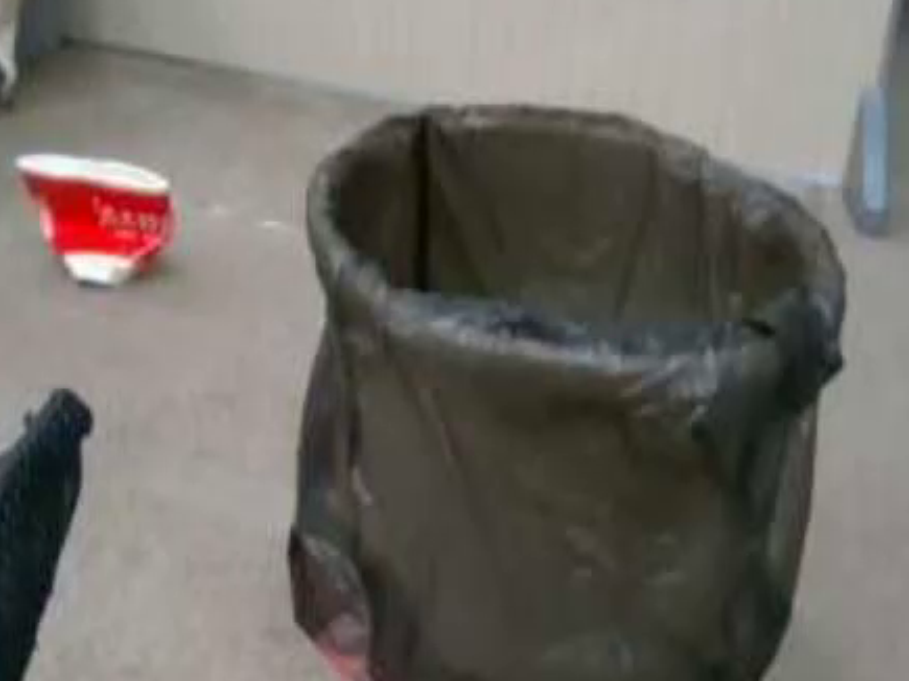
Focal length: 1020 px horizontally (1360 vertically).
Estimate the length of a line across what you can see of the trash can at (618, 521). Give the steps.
Physical size ≈ 22.9 cm
Edge pixels: (295, 504), (804, 532)
Size in the image = √((804 − 295)² + (532 − 504)²) = 510 px
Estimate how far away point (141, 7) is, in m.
1.516
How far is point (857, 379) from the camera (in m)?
0.974
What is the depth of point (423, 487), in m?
0.411
